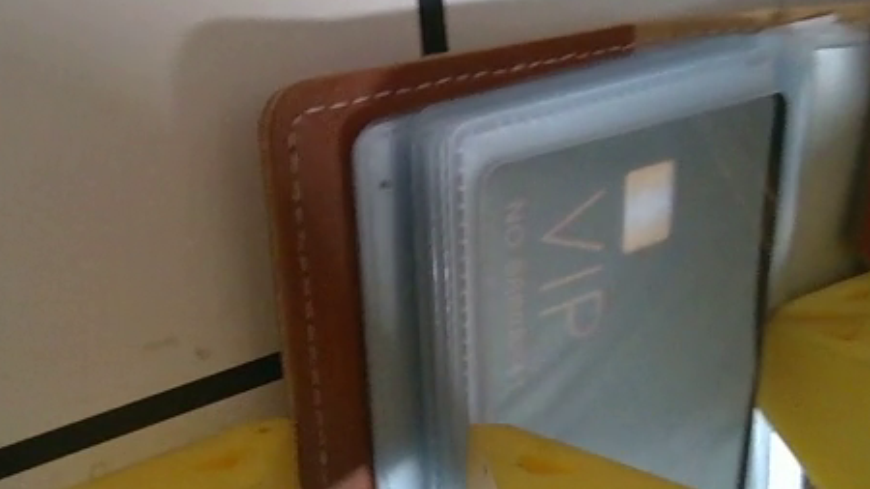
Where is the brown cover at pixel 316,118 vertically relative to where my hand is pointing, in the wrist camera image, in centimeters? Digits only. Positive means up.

4.0

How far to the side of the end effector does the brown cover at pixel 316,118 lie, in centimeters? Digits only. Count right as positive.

-0.7

